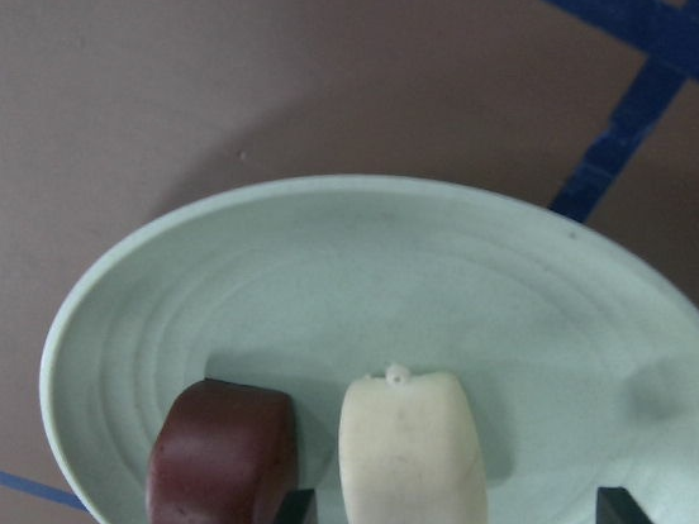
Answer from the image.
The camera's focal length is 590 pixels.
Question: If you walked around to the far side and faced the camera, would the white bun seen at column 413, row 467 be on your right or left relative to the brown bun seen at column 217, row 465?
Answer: Left

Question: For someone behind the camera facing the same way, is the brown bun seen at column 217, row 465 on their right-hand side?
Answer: No

